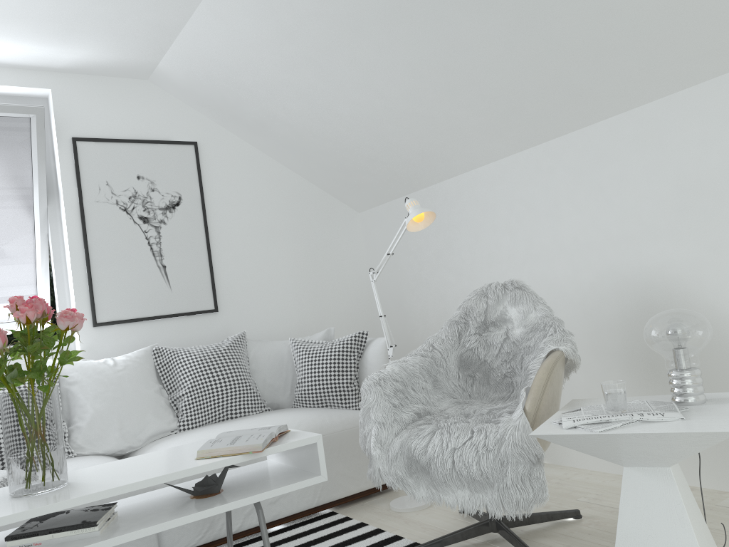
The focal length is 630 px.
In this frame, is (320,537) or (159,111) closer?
(320,537)

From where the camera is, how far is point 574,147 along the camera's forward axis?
300cm

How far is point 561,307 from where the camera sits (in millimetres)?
3142

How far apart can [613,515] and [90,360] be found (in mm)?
2709

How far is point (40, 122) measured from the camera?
11.1ft

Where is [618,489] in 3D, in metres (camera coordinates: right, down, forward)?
(1.10, 0.94, 2.74)

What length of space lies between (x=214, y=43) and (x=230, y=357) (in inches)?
64.7

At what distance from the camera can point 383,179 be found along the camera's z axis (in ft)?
13.2

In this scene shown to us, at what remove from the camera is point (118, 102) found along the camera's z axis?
3.72 meters

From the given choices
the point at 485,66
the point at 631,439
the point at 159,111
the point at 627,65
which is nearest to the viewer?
the point at 631,439

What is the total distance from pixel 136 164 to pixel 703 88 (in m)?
2.95

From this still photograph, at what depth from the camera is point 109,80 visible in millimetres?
3708

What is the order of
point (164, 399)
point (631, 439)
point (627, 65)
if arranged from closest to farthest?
point (631, 439) < point (627, 65) < point (164, 399)

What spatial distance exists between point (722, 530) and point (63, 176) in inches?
138

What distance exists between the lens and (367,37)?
9.41 feet

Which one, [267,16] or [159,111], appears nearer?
[267,16]

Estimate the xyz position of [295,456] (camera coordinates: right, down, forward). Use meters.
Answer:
(-0.26, 0.68, 2.34)

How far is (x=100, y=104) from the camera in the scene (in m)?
3.66

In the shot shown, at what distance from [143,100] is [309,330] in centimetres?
177

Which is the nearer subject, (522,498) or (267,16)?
(522,498)

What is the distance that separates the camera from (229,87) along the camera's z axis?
11.9ft

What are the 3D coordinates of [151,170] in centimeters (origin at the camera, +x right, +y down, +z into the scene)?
(-127, -61, 377)

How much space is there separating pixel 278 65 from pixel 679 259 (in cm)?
214
